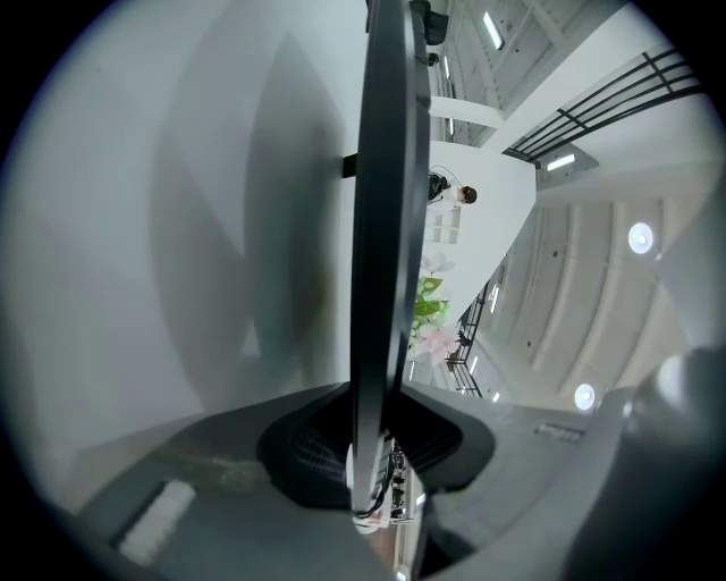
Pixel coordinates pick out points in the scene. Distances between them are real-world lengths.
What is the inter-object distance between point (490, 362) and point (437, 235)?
19.038ft

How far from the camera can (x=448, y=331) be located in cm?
23.7

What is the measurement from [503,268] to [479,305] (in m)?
2.498

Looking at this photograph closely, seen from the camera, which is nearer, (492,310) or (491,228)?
(491,228)

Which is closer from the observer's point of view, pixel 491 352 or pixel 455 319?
pixel 455 319

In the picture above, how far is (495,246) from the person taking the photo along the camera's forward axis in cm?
255.1

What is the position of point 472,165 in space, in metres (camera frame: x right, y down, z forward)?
(1.735, -2.135, 2.158)

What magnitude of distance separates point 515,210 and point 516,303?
3.897 meters

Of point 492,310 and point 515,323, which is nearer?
point 515,323

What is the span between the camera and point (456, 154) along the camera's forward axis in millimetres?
2149

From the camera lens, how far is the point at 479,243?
2.584 m

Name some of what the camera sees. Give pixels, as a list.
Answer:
- monitor (380, 226)

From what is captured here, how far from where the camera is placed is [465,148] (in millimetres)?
2079

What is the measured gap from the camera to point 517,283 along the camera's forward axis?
4.725 metres

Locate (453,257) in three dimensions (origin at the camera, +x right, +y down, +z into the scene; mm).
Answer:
(1485, -645, 2740)

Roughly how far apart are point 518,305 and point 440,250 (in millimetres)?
4372

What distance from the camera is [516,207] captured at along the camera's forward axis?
223.7cm

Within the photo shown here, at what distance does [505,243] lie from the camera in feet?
8.186
